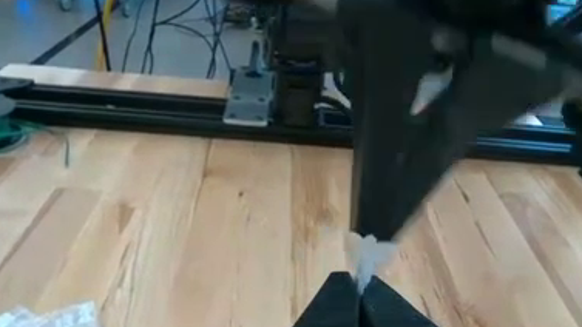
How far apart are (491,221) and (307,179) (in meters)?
0.188

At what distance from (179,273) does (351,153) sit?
271 mm

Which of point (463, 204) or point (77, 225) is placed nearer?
point (77, 225)

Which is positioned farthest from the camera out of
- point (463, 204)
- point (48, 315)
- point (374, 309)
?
point (463, 204)

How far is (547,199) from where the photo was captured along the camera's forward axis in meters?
0.528

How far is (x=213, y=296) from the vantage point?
36.4 cm

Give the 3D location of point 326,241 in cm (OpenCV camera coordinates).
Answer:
(3.1, 6.9, 43.4)

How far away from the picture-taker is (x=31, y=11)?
357.2 centimetres

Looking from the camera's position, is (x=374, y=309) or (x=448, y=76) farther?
(x=448, y=76)

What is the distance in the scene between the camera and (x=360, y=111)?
0.527 feet

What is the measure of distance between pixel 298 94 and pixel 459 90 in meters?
0.426

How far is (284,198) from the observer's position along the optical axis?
0.488 m

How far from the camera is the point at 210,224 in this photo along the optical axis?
0.440 metres

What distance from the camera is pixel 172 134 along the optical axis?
58.3 centimetres

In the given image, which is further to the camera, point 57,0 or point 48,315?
point 57,0

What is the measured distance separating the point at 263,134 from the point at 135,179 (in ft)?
0.517

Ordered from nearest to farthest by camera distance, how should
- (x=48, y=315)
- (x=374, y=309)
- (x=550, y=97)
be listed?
(x=374, y=309) < (x=550, y=97) < (x=48, y=315)

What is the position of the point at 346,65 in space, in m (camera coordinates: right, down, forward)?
(0.018, -0.032, 0.168)

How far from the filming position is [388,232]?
156mm

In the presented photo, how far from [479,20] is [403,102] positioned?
0.110 feet

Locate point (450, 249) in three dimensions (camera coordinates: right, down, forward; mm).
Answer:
(142, 77, 437)

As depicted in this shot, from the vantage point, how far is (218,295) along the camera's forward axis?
366mm

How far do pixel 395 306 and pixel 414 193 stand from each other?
0.076m
